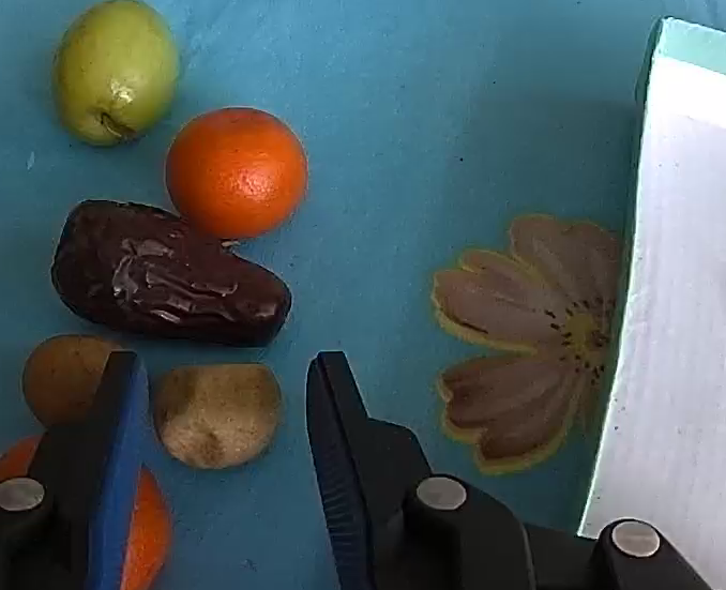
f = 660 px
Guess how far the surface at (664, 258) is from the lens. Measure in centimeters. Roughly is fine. approx. 16 centimeters
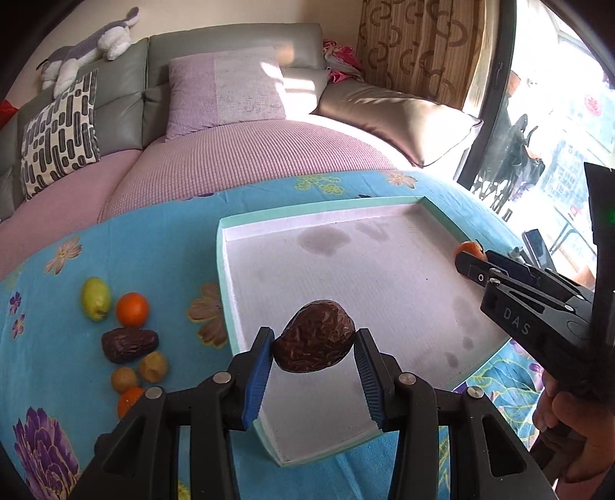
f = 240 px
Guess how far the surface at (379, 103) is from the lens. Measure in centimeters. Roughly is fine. approx. 60 centimeters
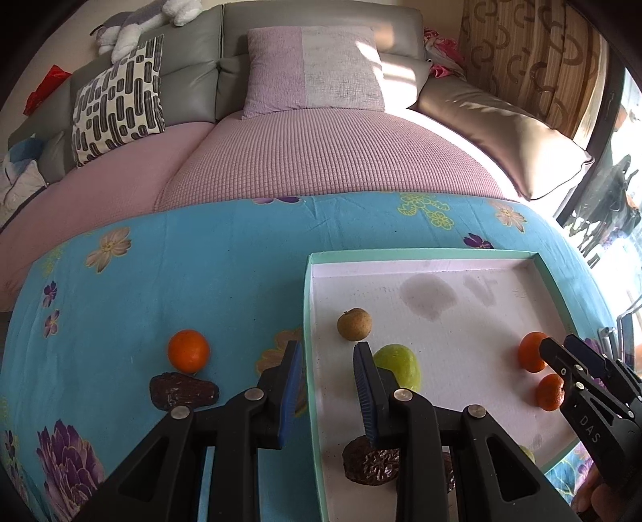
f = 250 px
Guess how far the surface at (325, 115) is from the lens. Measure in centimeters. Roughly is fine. approx. 48 centimeters
